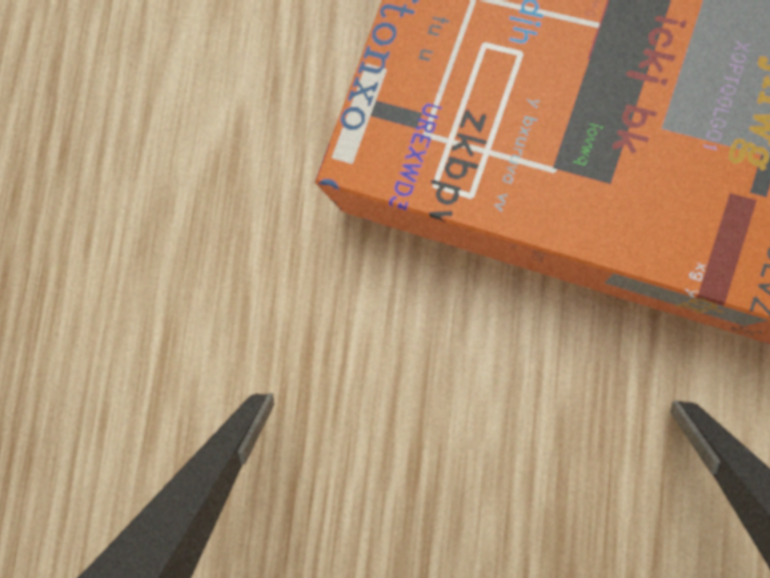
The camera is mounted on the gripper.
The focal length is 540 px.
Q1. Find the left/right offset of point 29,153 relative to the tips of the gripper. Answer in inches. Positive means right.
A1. -6.0

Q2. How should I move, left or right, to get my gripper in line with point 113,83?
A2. left

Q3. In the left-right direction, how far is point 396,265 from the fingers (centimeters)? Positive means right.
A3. -2.2

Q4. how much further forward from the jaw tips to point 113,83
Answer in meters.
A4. 0.076

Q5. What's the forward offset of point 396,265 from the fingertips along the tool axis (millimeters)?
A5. 32

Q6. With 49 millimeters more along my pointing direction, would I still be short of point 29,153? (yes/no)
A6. yes

